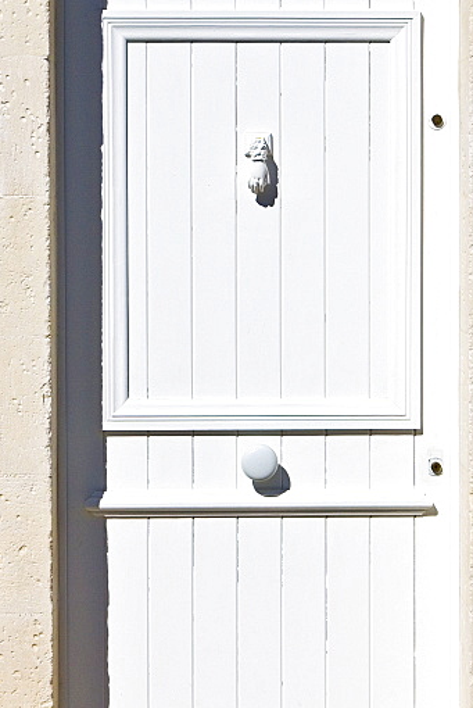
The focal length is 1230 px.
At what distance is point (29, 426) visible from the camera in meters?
3.23

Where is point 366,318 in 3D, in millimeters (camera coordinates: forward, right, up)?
(3375, 358, 98)

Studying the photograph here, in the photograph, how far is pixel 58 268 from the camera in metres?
3.37

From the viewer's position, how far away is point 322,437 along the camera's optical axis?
3404 mm

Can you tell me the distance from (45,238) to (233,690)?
1349 mm

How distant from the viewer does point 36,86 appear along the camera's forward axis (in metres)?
3.15

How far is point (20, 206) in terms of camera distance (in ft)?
10.4

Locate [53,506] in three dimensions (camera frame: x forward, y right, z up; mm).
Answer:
(3277, -477, -394)

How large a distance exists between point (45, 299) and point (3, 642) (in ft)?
2.94

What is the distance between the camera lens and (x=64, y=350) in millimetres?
3390

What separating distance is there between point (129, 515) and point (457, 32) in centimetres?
159

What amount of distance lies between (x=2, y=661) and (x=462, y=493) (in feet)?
4.21

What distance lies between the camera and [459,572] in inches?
133

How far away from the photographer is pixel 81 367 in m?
3.40

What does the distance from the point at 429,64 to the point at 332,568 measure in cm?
141

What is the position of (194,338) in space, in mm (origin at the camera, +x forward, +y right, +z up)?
(3379, -113, 45)

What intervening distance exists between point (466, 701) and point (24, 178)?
1.81 m

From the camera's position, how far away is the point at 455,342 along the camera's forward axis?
11.0 ft
